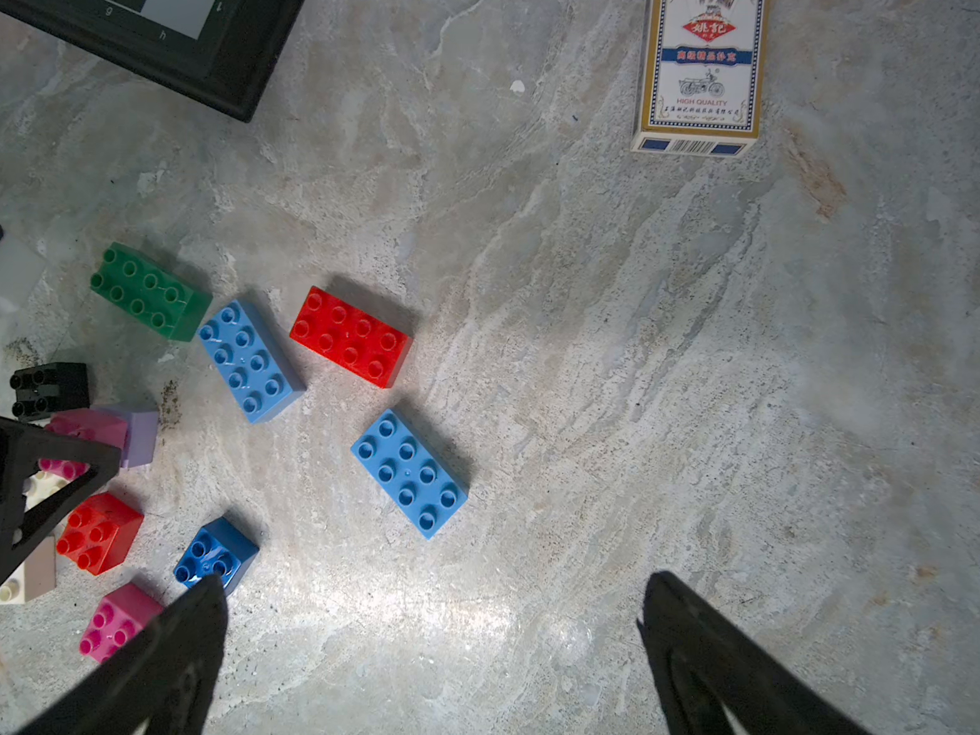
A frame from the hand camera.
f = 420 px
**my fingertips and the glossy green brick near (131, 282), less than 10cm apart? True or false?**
False.

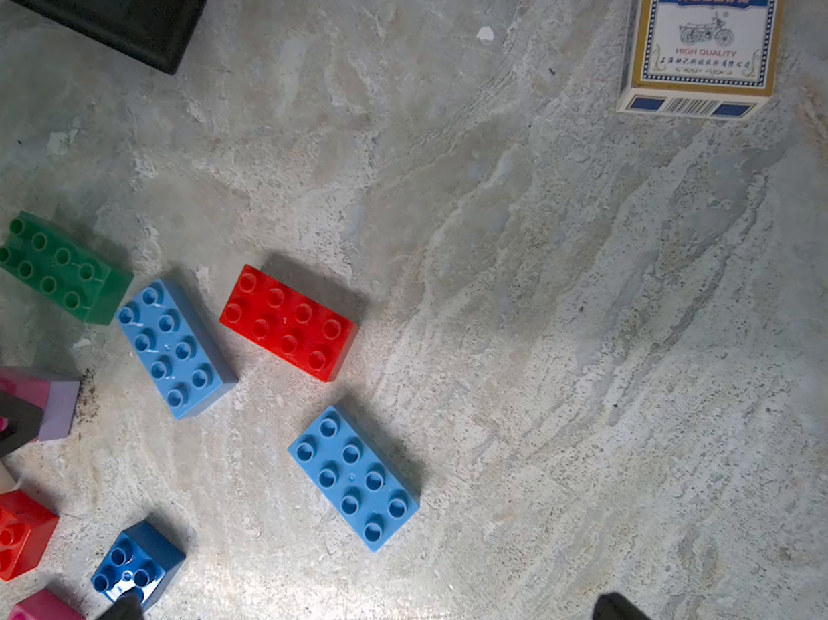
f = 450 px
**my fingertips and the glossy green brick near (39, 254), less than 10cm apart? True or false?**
False.

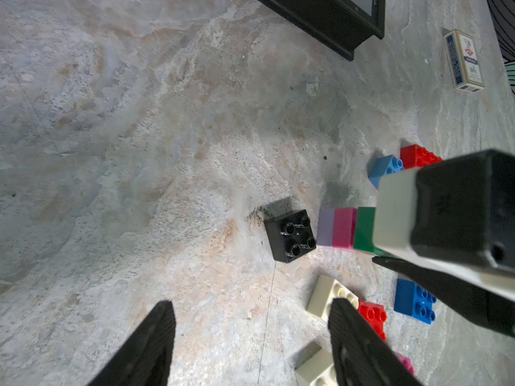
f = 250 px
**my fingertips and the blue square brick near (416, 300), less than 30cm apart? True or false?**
True.

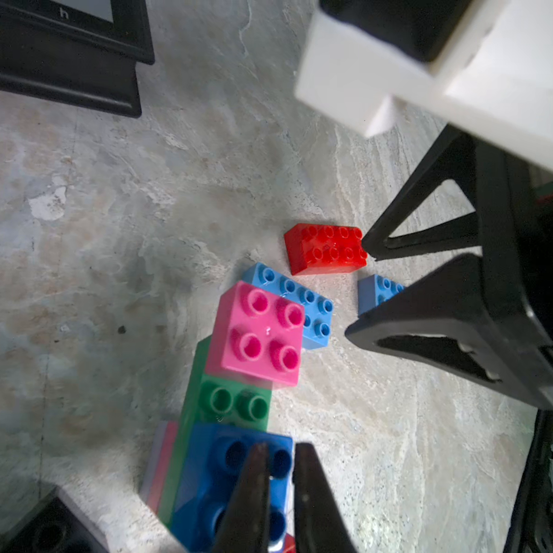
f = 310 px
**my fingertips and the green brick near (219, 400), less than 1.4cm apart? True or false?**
False.

